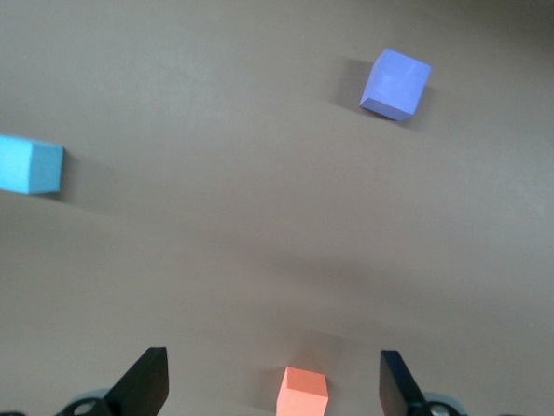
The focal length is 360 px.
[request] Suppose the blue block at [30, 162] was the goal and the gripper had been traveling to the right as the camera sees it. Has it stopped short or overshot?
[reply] Overshot.
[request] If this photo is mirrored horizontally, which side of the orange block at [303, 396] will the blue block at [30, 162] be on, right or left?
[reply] Right.
